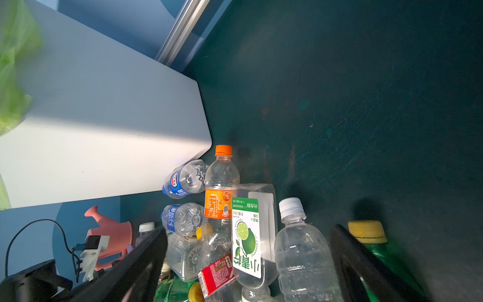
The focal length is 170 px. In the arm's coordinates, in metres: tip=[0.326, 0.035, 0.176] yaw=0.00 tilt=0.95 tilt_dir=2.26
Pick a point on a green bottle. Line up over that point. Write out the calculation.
Green bottle: at (366, 230)
Spot straight below the gripper: (326, 203)
Gap right in the picture ≈ 0.042 m
Gap up in the picture ≈ -0.017 m
Picture right, in the arm's axes = (cos(yaw), sin(yaw)) = (cos(0.00), sin(0.00)) = (1.000, 0.000)
Picture up, in the arm's axes = (-sin(yaw), cos(yaw)) = (0.000, 1.000)
Move = gap right × picture right + gap up × picture up = 0.042 × (1.000, 0.000) + (-0.017) × (0.000, 1.000) = (0.042, -0.017) m
Goal = tip + move = (0.326, 0.035) + (0.042, -0.017) = (0.368, 0.018) m
Length of the move = √(0.042² + (-0.017)²) = 0.045 m
Lined up before moving (within 0.02 m)? 0.045 ≥ 0.02, so no
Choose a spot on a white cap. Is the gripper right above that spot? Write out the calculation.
White cap: at (290, 206)
Spot straight below the gripper: (326, 203)
Gap right in the picture ≈ -0.035 m
Gap up in the picture ≈ -0.004 m
Picture right, in the arm's axes = (cos(yaw), sin(yaw)) = (cos(0.00), sin(0.00)) = (1.000, 0.000)
Picture up, in the arm's axes = (-sin(yaw), cos(yaw)) = (0.000, 1.000)
Move = gap right × picture right + gap up × picture up = -0.035 × (1.000, 0.000) + (-0.004) × (0.000, 1.000) = (-0.035, -0.004) m
Goal = tip + move = (0.326, 0.035) + (-0.035, -0.004) = (0.291, 0.031) m
Length of the move = √((-0.035)² + (-0.004)²) = 0.035 m
Lined up (within 0.02 m)? 0.035 ≥ 0.02, so no
